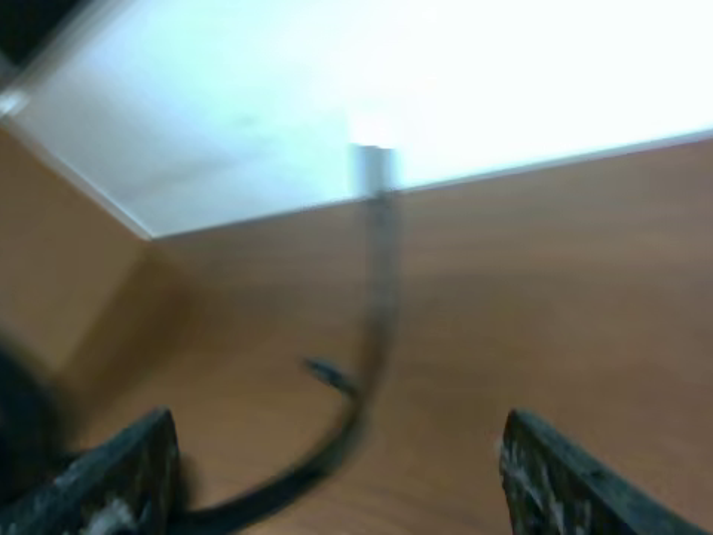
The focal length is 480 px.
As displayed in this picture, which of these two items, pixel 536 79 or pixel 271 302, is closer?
pixel 536 79

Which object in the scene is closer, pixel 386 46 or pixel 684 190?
pixel 684 190

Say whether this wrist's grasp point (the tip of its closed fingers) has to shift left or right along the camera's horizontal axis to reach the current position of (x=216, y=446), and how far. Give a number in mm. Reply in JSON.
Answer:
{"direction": "left", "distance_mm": 156}

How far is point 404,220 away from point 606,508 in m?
0.560

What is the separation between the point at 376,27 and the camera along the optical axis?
0.483 metres

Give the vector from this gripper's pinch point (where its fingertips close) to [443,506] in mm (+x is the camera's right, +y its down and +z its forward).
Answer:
(69, 146, 273)

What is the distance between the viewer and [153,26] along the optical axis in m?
0.581

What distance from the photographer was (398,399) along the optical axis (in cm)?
45.1

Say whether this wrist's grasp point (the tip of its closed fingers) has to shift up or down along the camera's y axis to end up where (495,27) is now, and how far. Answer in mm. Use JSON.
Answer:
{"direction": "up", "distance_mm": 255}

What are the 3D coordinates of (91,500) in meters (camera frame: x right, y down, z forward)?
(-0.035, 0.031, 0.062)

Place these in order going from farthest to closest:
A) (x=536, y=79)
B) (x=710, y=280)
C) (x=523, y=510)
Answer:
(x=536, y=79)
(x=710, y=280)
(x=523, y=510)

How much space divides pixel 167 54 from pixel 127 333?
0.489 m

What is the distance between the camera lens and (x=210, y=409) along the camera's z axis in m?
0.590

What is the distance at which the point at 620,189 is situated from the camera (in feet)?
1.526

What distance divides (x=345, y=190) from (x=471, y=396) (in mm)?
384

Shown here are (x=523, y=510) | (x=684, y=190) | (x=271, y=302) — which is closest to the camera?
(x=523, y=510)

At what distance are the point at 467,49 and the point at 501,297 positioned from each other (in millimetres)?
242

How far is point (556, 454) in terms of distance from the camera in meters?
0.075

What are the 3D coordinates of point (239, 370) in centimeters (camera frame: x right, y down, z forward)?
(-14.8, 13.0, 60.3)

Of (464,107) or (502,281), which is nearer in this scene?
(502,281)

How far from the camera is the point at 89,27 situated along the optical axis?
633mm

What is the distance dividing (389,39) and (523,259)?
258 mm

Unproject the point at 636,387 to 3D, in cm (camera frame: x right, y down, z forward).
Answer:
(19.9, 8.5, 35.0)

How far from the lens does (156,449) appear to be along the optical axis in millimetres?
84

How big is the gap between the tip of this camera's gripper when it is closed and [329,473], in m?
0.380

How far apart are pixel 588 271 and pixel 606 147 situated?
15.7cm

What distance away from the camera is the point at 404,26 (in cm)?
47.2
